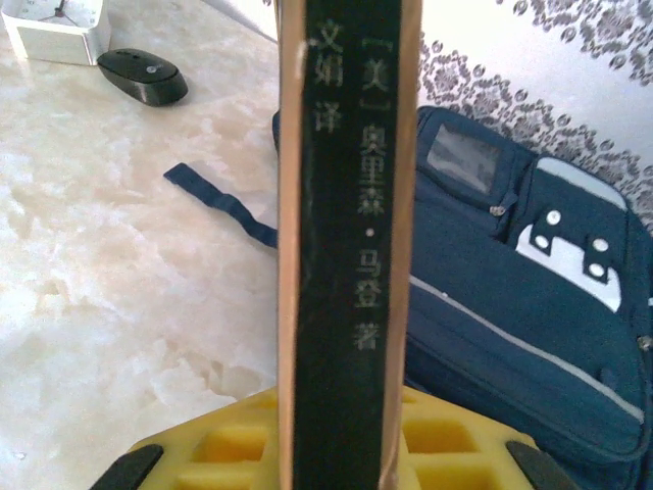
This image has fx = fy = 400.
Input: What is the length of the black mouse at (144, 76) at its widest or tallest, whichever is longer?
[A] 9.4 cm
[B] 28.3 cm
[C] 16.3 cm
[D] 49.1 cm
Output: A
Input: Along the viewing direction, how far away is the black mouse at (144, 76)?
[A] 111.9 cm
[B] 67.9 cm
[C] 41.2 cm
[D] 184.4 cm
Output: C
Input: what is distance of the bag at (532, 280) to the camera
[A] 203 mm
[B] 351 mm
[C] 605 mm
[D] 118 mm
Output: B
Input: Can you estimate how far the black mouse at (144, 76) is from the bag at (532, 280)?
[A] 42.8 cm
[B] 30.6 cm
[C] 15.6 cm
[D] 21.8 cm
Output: A
